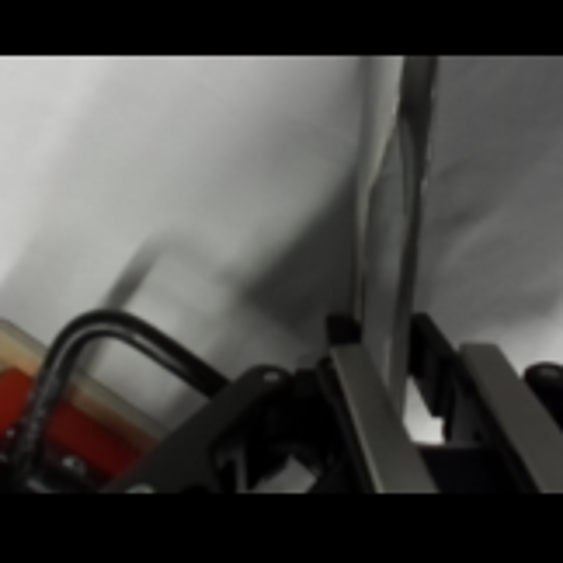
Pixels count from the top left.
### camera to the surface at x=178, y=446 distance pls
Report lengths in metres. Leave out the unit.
0.086

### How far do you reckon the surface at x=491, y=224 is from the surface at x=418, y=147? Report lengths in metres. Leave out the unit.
0.045

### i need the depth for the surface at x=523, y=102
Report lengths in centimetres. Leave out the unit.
15.0

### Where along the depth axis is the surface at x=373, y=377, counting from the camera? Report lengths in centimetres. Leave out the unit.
10.4

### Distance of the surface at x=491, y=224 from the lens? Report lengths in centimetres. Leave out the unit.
16.3

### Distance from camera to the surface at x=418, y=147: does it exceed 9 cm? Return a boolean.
true

